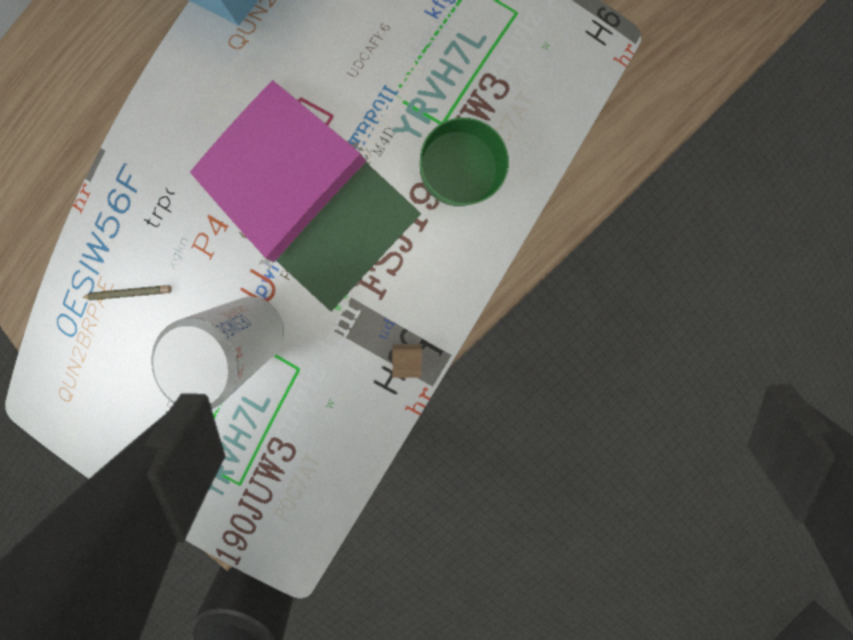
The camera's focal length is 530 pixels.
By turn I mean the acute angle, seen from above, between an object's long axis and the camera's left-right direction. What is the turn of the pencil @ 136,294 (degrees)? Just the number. 3
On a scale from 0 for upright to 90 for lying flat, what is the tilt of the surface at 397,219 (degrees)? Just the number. 90
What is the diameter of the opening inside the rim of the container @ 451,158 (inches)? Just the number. 2.4
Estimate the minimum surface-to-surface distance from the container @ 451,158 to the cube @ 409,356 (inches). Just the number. 4.2
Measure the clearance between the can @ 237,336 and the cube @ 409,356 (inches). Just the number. 3.3
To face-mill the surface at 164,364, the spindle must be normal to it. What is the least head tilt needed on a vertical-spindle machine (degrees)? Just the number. 0
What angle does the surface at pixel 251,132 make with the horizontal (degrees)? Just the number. 21
